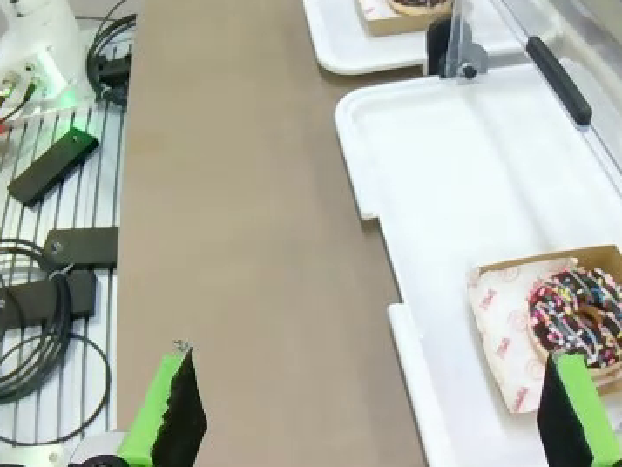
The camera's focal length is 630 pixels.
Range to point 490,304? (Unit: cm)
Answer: 50.5 centimeters.
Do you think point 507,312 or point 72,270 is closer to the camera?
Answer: Point 507,312.
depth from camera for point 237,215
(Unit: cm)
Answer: 62.5 centimeters.
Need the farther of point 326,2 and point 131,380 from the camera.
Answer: Point 326,2.
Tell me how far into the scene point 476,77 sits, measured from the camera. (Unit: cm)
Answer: 68.0 centimeters.
